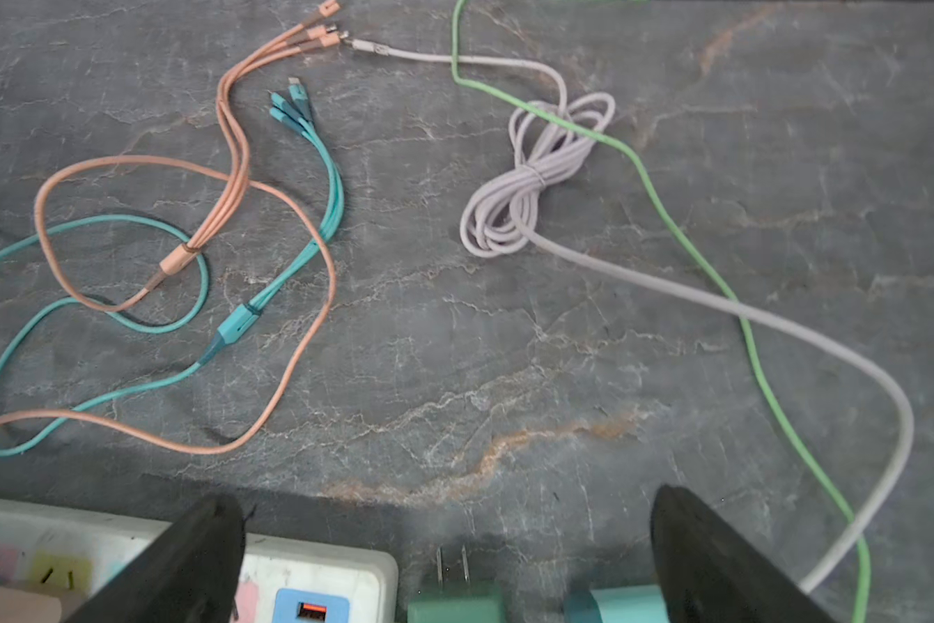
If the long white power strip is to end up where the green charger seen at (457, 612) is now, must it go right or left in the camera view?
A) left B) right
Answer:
B) right
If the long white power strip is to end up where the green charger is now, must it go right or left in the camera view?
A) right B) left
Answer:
A) right
